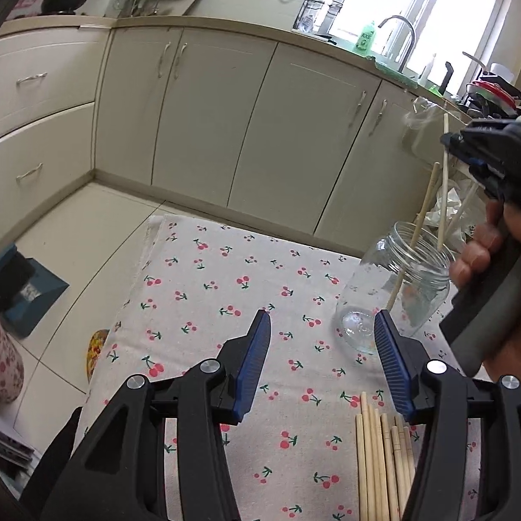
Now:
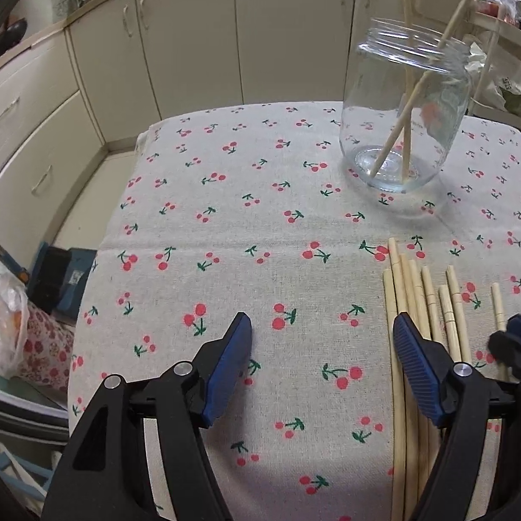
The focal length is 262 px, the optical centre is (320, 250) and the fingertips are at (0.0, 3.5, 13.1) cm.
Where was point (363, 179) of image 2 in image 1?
[346, 340]
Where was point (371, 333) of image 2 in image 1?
[345, 455]
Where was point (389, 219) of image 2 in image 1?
[362, 376]
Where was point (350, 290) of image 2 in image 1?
[333, 426]
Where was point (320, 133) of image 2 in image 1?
[316, 287]
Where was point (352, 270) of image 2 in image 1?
[334, 412]
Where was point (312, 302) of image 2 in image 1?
[307, 432]
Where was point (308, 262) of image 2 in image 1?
[305, 404]
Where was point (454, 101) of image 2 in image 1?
[430, 295]
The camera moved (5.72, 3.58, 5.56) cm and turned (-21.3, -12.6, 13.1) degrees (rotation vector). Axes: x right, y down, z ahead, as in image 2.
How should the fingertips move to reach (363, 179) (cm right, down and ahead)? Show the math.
In image 1: (346, 340)
Lens distortion: small
Without the rotation = (346, 340) rotated by (21.3, 12.6, -13.1) degrees = (413, 227)
Disparity in x = 413 − 363 = 50 px
Pixels from centre = 413 − 320 = 93 px
Depth = (focal length × move right − pixels from centre × move ahead) / disparity = (262 × 5.72 − 93 × 5.56) / 50 = (1498.64 − 517.08) / 50 = 981.56 / 50 = 19.6 cm
Right of the camera ≈ 3.4 cm
Down from the camera ≈ -5.5 cm
Offset = (right, down, depth) − fingertips = (3.4, -5.5, 19.6) − (0.0, 3.5, 13.1) = (3.4, -9.0, 6.5) cm
Would closing now pinch that exact spot? no
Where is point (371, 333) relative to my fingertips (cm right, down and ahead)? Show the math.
In image 1: (345, 455)
Lens distortion: too large to triangulate
Depth ≈ 12.8 cm
Right of the camera ≈ 2.6 cm
Down from the camera ≈ 4.3 cm
Offset = (right, down, depth) − fingertips = (2.6, 4.3, 12.8) − (0.0, 3.5, 13.1) = (2.6, 0.8, -0.3) cm
Would closing now pinch that exact spot? maybe
